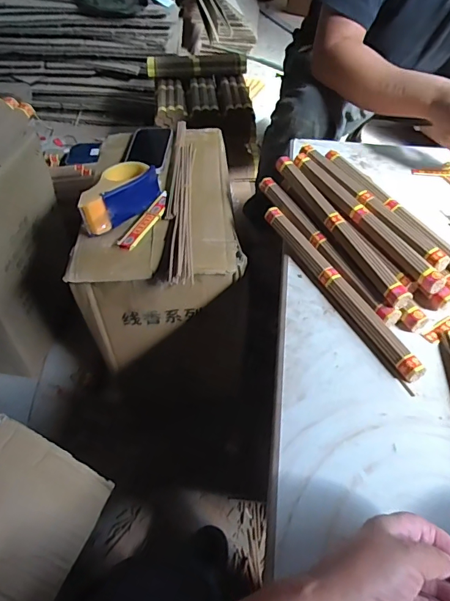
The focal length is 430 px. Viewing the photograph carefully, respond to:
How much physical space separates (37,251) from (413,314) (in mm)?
747

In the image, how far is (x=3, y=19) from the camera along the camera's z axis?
4.710ft

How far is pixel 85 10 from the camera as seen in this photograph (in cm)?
140.4

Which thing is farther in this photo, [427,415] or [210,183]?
[210,183]

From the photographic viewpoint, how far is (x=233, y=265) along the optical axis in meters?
0.66

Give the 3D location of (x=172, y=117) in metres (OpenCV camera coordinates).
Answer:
(-0.151, -0.521, 1.208)

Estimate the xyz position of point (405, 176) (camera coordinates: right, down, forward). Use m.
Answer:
(0.315, -0.217, 0.741)

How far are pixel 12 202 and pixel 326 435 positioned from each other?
27.53 inches

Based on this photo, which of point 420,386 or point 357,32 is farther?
point 357,32

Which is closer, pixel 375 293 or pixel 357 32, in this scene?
pixel 375 293

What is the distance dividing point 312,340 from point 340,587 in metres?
0.28

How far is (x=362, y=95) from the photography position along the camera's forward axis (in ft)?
2.54

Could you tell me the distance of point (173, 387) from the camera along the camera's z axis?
89.7 centimetres

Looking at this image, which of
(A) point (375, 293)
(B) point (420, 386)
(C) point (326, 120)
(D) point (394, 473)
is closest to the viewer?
(D) point (394, 473)

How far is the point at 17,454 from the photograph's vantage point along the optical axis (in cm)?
46.6

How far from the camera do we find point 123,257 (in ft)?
2.16

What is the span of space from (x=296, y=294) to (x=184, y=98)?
0.95 metres

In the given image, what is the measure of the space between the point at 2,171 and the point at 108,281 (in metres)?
0.32

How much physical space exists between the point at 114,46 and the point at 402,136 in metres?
1.13

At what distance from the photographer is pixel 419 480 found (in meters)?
0.41

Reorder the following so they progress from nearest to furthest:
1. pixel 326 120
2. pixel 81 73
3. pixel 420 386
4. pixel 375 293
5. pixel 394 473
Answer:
pixel 394 473 → pixel 420 386 → pixel 375 293 → pixel 326 120 → pixel 81 73

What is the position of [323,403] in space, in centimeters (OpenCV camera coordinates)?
(10.7, 11.2, 46.6)

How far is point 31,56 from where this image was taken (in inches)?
59.16
